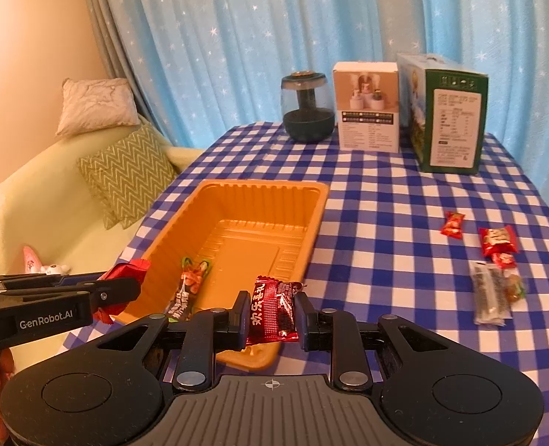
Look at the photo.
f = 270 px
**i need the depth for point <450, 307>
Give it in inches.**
~10.6 inches

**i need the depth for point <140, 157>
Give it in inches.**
~45.1 inches

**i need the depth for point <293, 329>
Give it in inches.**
~4.9 inches

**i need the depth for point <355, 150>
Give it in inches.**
~22.7 inches

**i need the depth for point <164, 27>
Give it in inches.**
~37.1 inches

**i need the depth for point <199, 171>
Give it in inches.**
~24.7 inches

